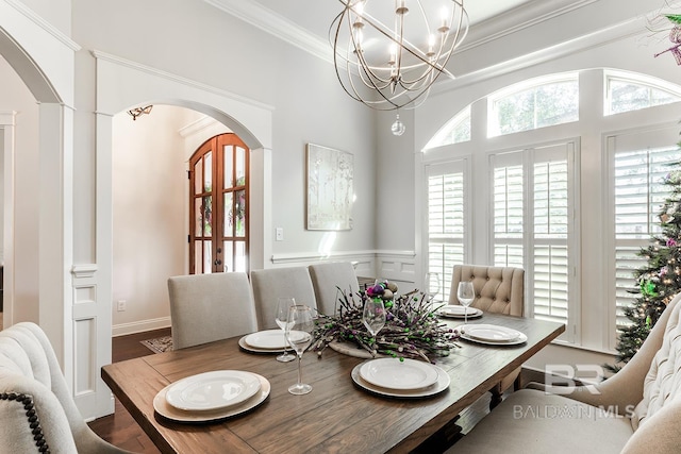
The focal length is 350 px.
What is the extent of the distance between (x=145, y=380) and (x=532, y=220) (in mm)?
2937

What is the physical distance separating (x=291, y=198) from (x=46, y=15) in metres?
2.00

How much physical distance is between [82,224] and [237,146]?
1.96 m

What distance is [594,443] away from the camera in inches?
45.7

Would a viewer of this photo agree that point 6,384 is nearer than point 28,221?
Yes

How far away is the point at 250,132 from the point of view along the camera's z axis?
298cm

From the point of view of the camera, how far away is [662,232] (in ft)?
7.18

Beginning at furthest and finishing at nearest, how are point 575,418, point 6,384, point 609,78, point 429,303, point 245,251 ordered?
point 245,251 > point 609,78 > point 429,303 > point 575,418 > point 6,384

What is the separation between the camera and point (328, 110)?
3666 millimetres

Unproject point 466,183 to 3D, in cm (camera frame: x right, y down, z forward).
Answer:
(120, -42, 338)

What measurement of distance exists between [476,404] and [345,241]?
1952 mm

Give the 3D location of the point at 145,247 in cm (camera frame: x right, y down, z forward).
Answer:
(-241, 25, 437)

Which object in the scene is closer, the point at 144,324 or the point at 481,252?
the point at 481,252

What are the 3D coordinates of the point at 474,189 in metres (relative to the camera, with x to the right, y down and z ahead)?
(1.26, -0.35, 3.33)

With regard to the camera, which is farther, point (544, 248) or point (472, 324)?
point (544, 248)

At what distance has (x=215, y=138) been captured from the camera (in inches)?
167

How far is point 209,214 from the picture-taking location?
4.35 meters

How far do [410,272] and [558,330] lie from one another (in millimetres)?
2089

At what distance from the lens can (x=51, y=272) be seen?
2059 mm

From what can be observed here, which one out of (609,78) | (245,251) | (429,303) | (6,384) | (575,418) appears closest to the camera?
(6,384)

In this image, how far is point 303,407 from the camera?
0.99 m

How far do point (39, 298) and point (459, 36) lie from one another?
3852mm

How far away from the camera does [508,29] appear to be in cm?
303
